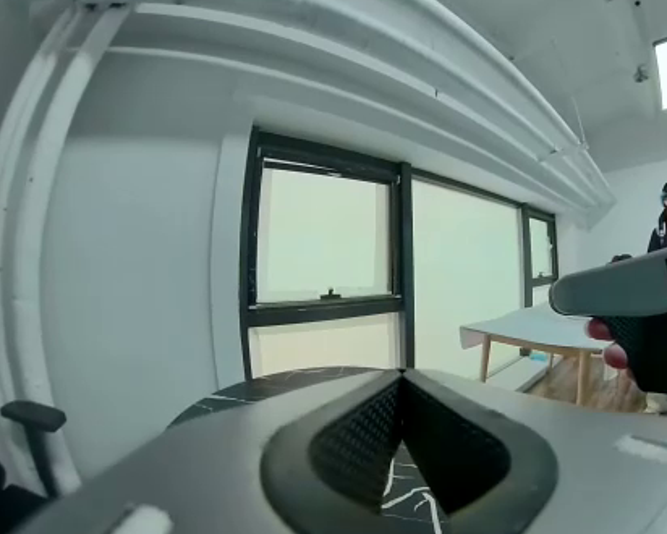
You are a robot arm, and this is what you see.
The spot at pixel column 607, row 188 is at a depth of 171 centimeters.
The camera is separated from the spot at pixel column 318, row 139 by 126 centimeters.
Out of the spot at pixel column 214, row 377 and the spot at pixel column 326, row 303, closest to the camera is the spot at pixel column 214, row 377.
The Euclidean distance from the spot at pixel column 607, row 188 to the spot at pixel column 549, row 144 measures 182 centimeters.
